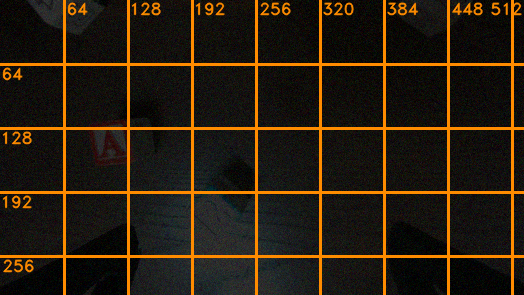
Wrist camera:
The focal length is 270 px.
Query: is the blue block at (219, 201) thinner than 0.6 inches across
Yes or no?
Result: No
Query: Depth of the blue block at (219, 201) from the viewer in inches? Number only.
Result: 6.9
